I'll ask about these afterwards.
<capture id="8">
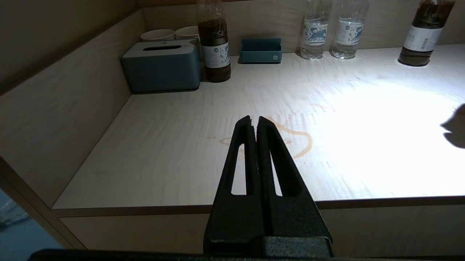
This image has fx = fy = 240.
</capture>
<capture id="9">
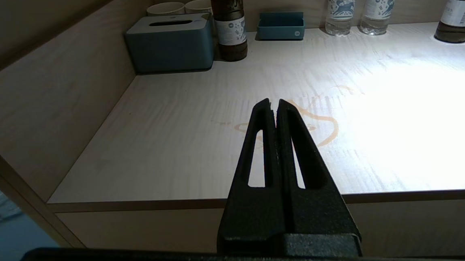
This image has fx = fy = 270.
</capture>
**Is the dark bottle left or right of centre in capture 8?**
Right.

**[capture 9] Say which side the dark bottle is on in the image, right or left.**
Right.

